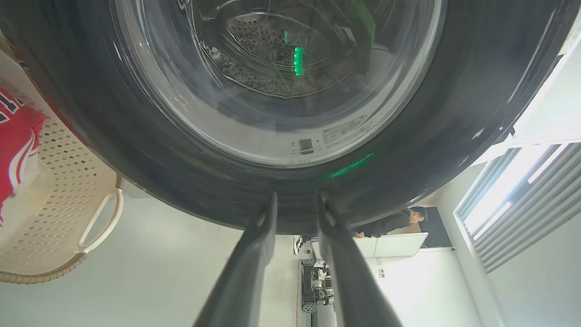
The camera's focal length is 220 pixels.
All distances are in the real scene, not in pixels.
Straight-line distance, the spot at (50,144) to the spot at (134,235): 356 mm.
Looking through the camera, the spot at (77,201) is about 321 mm away.
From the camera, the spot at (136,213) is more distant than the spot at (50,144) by 290 mm.
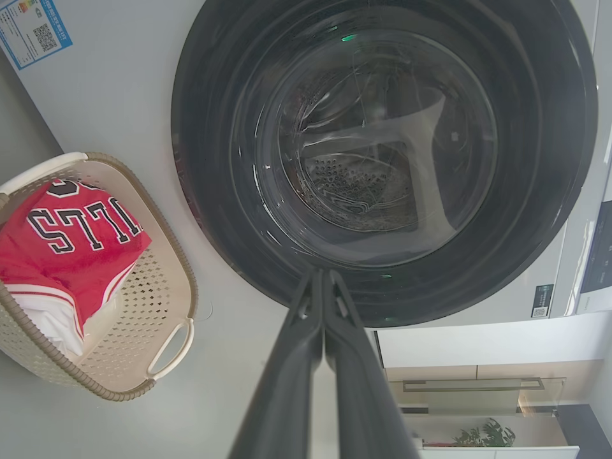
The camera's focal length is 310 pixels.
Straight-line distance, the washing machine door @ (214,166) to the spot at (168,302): 238 mm.
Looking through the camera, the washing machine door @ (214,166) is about 390 mm away.
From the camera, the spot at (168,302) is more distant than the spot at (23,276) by 166 mm.
